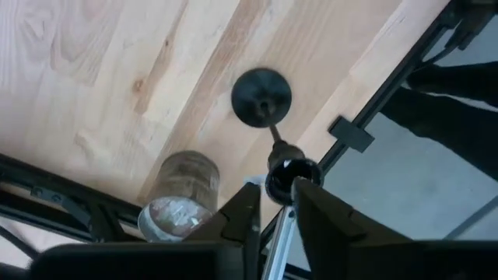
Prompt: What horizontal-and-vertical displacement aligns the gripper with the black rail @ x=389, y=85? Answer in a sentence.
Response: In the plane at right angles to the fingers, the tool must move to align with the black rail @ x=389, y=85 by 5.9 in to the right and 0.7 in up.

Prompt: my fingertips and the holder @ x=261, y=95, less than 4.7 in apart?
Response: Nope

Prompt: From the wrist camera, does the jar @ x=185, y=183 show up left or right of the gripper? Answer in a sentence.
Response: Relative to the end effector, the jar @ x=185, y=183 falls on the left.

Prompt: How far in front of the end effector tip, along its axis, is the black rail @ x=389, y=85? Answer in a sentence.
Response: The forward distance from the fingertips along the gripper's axis to the black rail @ x=389, y=85 is 7.8 in.

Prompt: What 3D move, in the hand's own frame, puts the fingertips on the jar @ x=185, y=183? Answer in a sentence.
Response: It's 3.1 in to the left, 2.8 in down and 5.2 in forward.

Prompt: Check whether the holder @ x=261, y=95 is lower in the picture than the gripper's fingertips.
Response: Nope.

